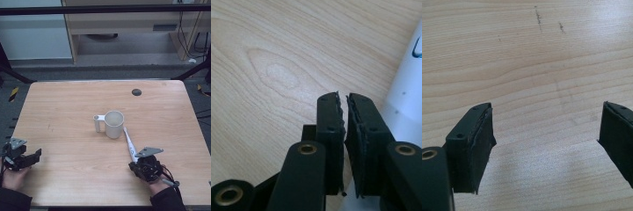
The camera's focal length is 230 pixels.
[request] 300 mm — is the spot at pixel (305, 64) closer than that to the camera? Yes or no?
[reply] yes
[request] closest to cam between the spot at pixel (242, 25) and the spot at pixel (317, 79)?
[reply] the spot at pixel (317, 79)
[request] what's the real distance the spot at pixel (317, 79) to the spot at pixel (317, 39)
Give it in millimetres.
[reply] approx. 30 mm
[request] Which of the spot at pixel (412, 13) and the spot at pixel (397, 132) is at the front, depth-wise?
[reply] the spot at pixel (397, 132)
